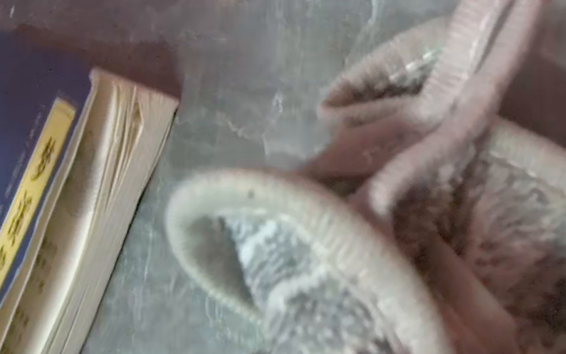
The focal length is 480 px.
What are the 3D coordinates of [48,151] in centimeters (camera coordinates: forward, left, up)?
(19.5, 7.8, 1.0)

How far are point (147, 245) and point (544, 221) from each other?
137 mm

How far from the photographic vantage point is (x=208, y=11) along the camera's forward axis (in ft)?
0.606

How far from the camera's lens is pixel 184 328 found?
16.4cm

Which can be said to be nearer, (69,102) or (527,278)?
(527,278)

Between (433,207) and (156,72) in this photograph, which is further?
(156,72)

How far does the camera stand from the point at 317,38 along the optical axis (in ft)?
0.494

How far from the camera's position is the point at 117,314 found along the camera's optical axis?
184mm

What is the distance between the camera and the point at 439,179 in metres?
0.081

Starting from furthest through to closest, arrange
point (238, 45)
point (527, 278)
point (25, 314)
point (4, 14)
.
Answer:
1. point (4, 14)
2. point (25, 314)
3. point (238, 45)
4. point (527, 278)

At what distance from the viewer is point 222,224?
3.71 inches

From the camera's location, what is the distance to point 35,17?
261 millimetres

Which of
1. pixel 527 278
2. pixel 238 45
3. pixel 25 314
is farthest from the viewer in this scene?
pixel 25 314

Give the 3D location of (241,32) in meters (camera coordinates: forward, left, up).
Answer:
(0.172, 0.013, 0.047)

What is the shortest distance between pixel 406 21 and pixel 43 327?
0.153m

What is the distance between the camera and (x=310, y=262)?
78 millimetres

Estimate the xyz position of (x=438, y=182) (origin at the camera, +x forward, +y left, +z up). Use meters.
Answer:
(0.081, -0.028, -0.001)

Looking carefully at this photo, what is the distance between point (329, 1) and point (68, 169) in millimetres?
104

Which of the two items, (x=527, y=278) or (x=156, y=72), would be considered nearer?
(x=527, y=278)

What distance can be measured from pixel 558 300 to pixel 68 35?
8.95 inches

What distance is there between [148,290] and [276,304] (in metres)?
0.104

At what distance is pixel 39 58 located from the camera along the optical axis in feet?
0.719
